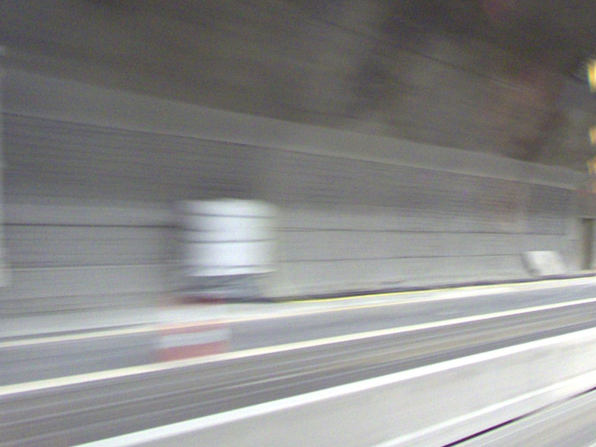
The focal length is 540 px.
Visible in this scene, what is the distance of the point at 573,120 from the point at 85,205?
14.6 metres

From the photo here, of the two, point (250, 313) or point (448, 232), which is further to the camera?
point (448, 232)

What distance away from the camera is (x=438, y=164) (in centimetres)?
1446

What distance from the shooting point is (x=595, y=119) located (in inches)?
680

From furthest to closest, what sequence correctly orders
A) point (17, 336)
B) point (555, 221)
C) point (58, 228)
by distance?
point (555, 221), point (58, 228), point (17, 336)

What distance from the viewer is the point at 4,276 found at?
8.73 metres

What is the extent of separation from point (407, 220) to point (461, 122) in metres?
2.93

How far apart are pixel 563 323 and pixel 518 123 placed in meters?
8.46

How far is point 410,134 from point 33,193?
27.9ft

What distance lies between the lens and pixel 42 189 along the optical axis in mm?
9186

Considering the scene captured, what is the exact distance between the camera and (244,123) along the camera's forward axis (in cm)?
1090

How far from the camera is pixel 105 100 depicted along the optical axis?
30.7 feet

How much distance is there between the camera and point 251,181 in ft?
37.4

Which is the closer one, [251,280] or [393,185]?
[251,280]

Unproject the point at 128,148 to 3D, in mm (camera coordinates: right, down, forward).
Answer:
(-3001, -1279, 9890)

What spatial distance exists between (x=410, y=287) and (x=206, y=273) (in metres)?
5.15

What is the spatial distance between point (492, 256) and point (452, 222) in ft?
6.81

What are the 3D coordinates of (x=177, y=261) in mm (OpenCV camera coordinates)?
(-2247, 708, 10391)

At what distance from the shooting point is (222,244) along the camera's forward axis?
9973 mm

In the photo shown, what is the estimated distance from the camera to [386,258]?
13.6m

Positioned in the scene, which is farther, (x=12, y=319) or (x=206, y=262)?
(x=206, y=262)

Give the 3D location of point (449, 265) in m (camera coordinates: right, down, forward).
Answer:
(4.29, 1.16, 14.90)

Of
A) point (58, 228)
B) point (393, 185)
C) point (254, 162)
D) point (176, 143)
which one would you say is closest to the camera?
point (58, 228)
